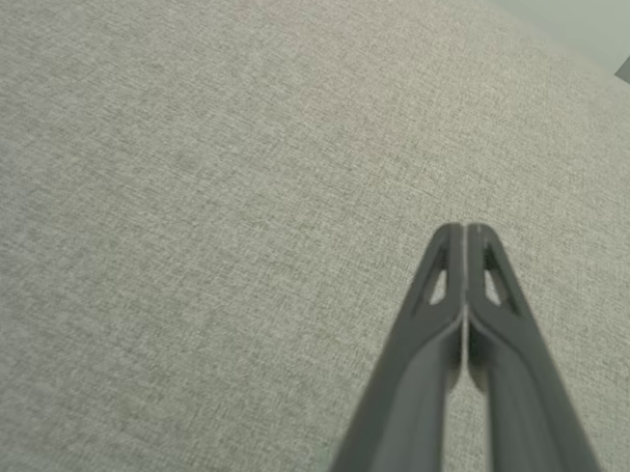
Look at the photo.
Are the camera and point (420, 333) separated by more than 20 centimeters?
no

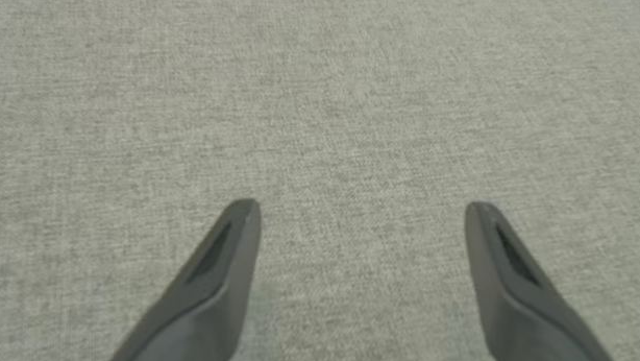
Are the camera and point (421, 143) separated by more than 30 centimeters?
no

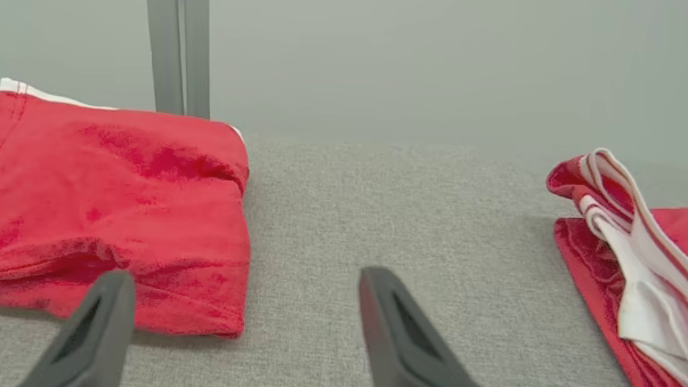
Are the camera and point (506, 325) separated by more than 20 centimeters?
yes

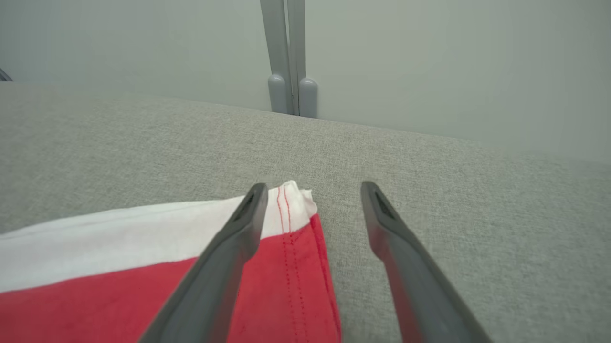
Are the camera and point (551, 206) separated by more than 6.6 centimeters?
yes

